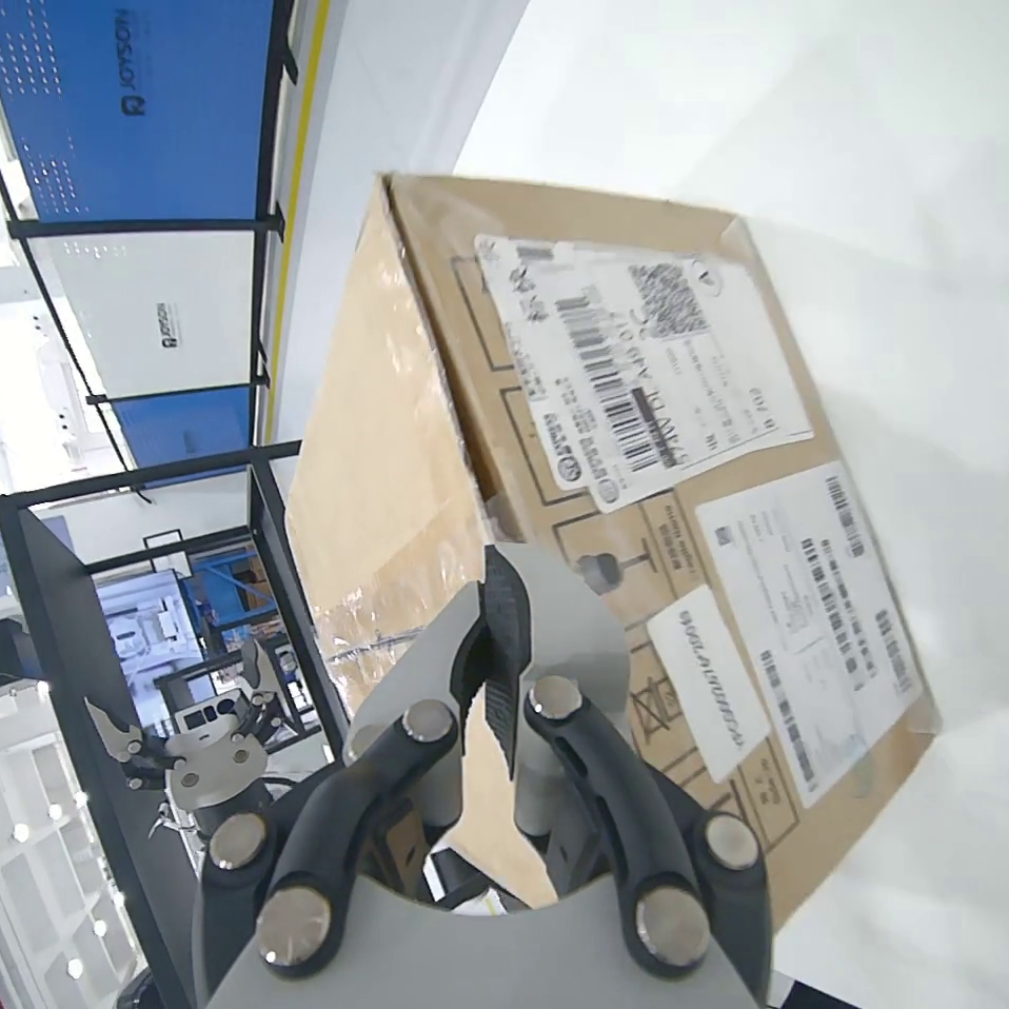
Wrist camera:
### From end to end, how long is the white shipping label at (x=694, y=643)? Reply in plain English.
Probably 51mm.

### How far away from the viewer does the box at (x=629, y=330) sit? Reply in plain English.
That's 160mm.

